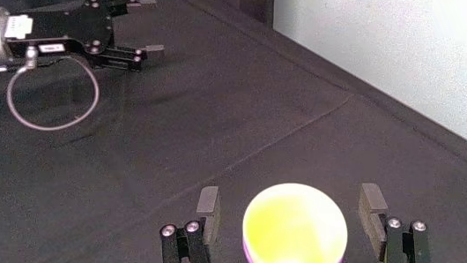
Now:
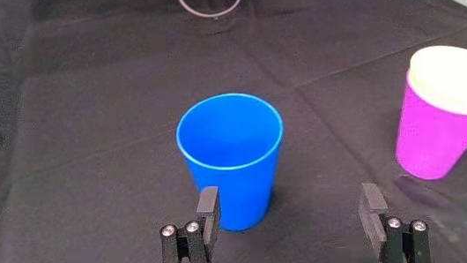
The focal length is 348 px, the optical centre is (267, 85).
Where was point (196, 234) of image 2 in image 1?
on the gripper
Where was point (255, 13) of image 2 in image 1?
[124, 106]
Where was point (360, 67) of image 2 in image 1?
[234, 169]
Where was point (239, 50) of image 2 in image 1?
[97, 162]
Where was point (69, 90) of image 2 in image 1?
out of view
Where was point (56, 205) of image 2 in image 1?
out of view
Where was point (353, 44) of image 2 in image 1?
[230, 137]
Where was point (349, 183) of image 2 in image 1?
out of view
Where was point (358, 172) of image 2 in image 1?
out of view
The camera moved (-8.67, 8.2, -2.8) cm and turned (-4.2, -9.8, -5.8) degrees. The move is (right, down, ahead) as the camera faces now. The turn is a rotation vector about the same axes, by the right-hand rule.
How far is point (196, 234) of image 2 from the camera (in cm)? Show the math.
Same point in image 1: it moves with the camera, so can't triangulate
Estimated depth ~ 14.9 cm
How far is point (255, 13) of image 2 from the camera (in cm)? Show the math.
Same point in image 1: (124, 106)
Lens distortion: small
Without the rotation = (124, 106) rotated by (4.2, 9.8, 5.8) degrees = (190, 69)
Parallax in x = 190 - 255 = -65 px
Pixels from centre = 190 - 267 = -77 px
Depth = (focal length * move right - pixels from centre * move ahead) / parallax = (348 * (-8.67) - (-77) * (-2.8)) / (-65) = (-3017.16 - 215.6) / (-65) = -3232.76 / (-65) = 49.7 cm
